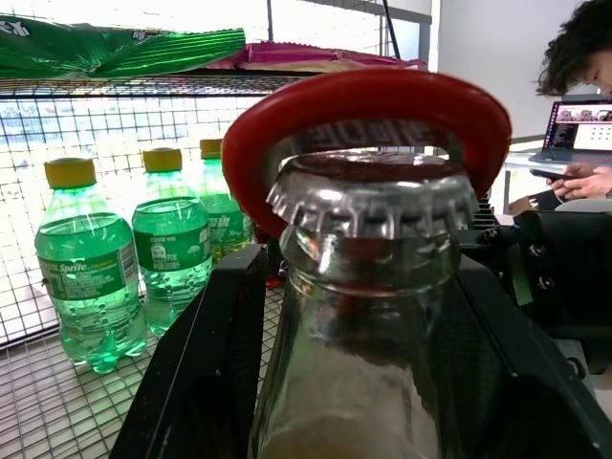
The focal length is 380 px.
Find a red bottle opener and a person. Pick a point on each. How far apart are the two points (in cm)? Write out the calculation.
Red bottle opener: pixel (367, 104), depth ≈ 5.9 cm
Person: pixel (575, 49), depth ≈ 87.6 cm
Offset in the image plane ≈ 73.6 cm
Depth offset = 87.6 − 5.9 = 81.7 cm
Straight-line distance = √(offset in the image plane² + depth offset²) = √(73.6² + 81.7²) = 110.0 cm
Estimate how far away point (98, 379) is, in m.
0.282
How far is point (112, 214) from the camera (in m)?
0.273
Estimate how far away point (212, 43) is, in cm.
21.1
